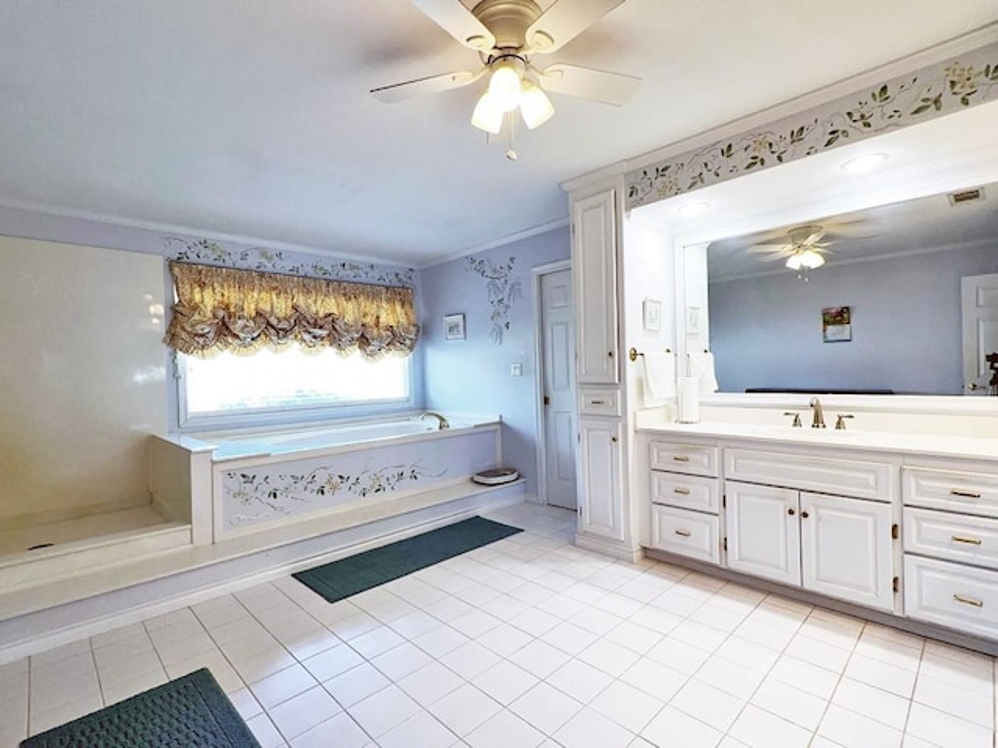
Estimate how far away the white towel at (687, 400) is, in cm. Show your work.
Edges: (687, 376), (688, 424)
Actual size ~ 29.6 cm
Size in the image = sqrt((688 - 687)**2 + (424 - 376)**2) = 48 px
Focal length ~ 480 px
Depth = focal length * actual size / size in the image = 480 * 29.6 / 48 = 296.0 cm
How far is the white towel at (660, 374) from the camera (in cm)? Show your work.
Edges: (658, 351), (660, 404)
Actual size ~ 33.5 cm
Size in the image = sqrt((660 - 658)**2 + (404 - 351)**2) = 53 px
Depth = focal length * actual size / size in the image = 480 * 33.5 / 53 = 303.4 cm
